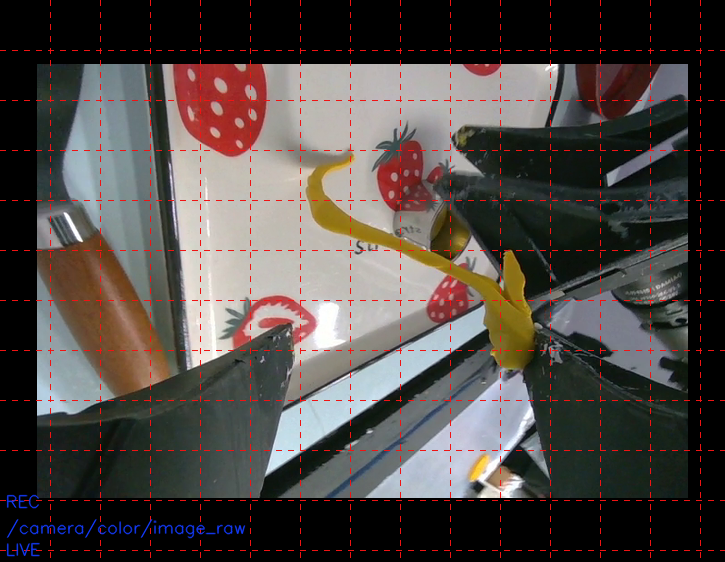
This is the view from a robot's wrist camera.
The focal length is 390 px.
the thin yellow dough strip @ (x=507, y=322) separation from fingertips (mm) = 40
